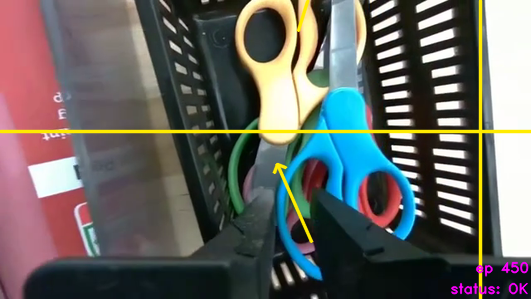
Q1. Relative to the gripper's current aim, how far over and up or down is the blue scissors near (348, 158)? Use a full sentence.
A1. The planar move that aligns the end effector with the blue scissors near (348, 158) is 0.9 inches right and 0.6 inches up.

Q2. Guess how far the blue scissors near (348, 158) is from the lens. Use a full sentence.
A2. From the viewpoint of this photo, the blue scissors near (348, 158) is 4.3 inches away.

